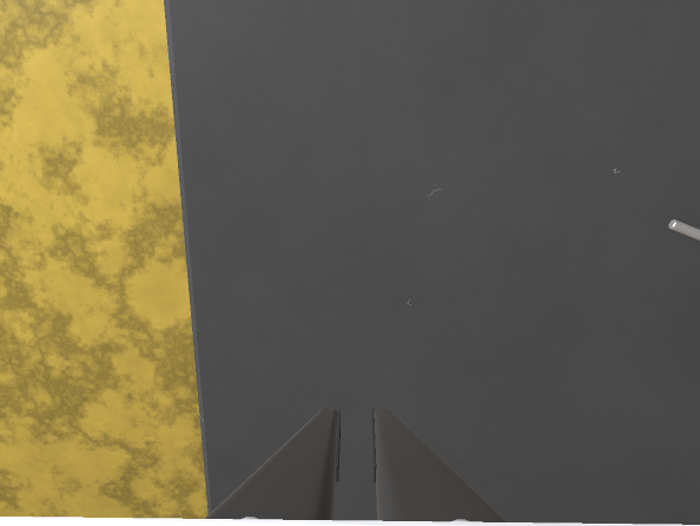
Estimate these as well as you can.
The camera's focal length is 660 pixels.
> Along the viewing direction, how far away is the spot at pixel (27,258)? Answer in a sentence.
It's about 116.7 cm away.
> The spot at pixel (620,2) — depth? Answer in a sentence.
The spot at pixel (620,2) sits about 19.5 cm away.
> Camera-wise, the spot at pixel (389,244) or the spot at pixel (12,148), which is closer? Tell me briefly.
Closer: the spot at pixel (389,244)
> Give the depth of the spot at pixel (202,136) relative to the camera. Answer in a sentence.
I'd estimate 20.9 cm.
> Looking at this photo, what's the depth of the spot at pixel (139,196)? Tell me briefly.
About 112.5 cm.
